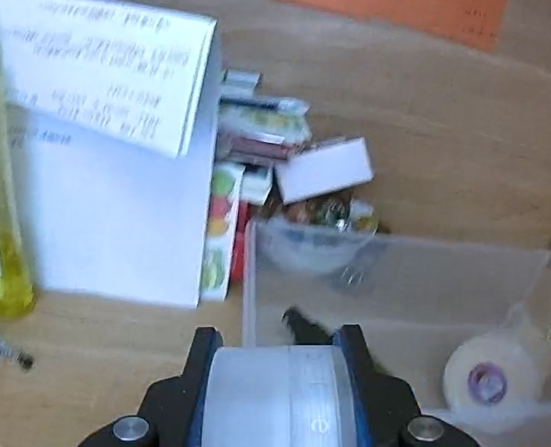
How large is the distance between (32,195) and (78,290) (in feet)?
0.273

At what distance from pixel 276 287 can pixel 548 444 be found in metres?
0.234

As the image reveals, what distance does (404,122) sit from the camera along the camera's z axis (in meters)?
0.411

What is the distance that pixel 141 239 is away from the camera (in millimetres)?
314

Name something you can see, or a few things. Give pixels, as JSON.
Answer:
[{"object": "clear bin", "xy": [434, 264]}]

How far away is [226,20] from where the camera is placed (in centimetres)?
35.9

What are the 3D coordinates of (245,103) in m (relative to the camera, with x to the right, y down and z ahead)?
(-0.021, -0.085, 0.323)

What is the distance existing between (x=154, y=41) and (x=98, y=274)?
0.188m

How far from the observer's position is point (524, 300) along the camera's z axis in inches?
14.48

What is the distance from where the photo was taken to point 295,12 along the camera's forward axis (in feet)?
1.173

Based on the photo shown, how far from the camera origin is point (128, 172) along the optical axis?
28.8 centimetres

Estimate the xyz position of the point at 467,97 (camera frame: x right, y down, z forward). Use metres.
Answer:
(0.179, -0.117, 0.400)

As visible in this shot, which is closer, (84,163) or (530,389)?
(530,389)

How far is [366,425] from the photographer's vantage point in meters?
0.082

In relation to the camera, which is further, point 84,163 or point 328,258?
point 328,258

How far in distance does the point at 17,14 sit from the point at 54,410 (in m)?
0.227

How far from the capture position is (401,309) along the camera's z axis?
37.6 centimetres

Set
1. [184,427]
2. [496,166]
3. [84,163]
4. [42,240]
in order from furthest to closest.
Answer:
[496,166]
[42,240]
[84,163]
[184,427]
